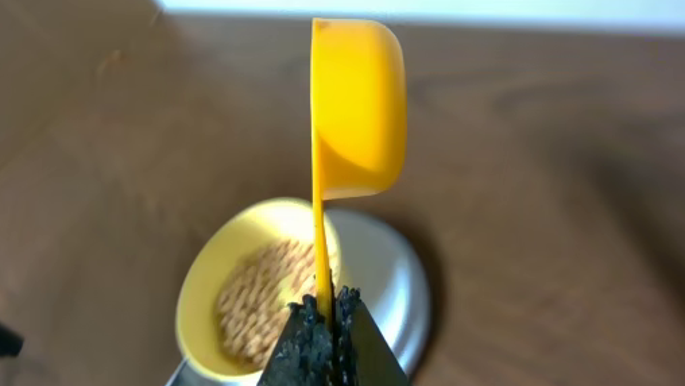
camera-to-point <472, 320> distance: 291mm
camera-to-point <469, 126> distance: 386mm
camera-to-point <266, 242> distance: 324mm
